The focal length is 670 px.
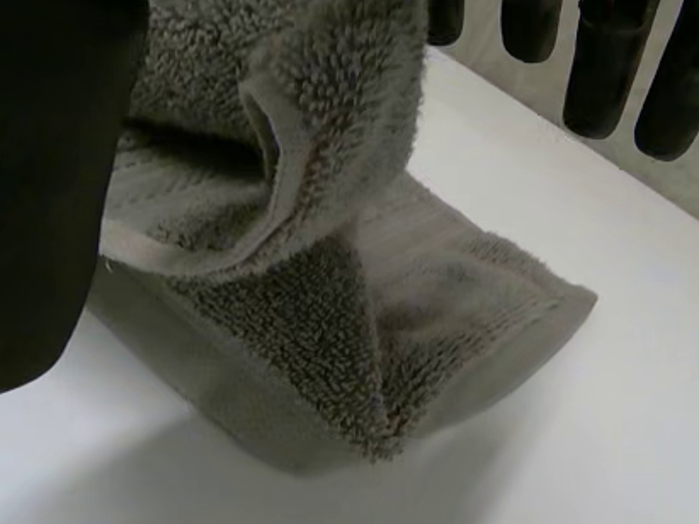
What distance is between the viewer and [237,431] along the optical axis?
0.30 m

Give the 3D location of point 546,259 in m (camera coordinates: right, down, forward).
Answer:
(0.143, -0.002, 0.478)

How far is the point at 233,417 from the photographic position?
0.30 m

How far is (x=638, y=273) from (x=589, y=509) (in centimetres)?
23.0

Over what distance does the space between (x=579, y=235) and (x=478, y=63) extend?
0.25 metres

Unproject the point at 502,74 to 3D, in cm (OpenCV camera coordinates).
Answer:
(15.4, -18.8, 67.5)

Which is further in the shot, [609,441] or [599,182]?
[599,182]

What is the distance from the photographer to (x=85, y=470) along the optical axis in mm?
274

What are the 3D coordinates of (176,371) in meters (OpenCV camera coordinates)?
(-0.080, 0.051, 0.313)

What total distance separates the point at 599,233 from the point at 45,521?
0.43m

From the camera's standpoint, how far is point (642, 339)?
44.5cm

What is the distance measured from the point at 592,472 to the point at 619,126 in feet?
1.27

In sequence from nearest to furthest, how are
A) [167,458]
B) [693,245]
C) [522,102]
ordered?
[167,458]
[693,245]
[522,102]

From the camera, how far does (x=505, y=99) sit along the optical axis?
25.82 inches

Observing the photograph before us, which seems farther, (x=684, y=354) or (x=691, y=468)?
(x=684, y=354)

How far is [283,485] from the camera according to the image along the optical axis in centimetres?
29.4

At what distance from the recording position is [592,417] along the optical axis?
378 millimetres

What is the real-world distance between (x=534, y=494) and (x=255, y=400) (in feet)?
0.49

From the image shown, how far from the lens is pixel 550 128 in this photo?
2.097ft

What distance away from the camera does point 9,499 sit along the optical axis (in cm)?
25.8

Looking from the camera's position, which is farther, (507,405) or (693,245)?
(693,245)

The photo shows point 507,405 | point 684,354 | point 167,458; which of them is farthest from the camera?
point 684,354

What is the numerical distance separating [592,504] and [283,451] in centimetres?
16.4
